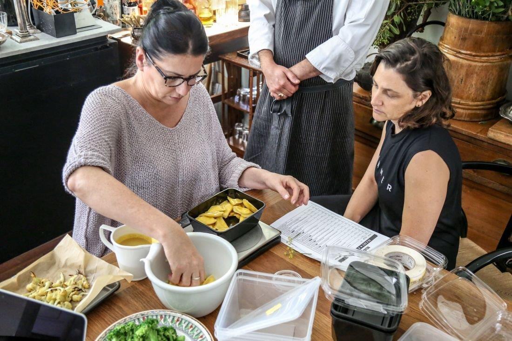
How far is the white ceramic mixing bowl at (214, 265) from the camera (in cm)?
100.2
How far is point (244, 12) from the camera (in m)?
3.201
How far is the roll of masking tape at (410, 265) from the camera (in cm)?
113.7
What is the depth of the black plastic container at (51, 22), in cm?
233.8
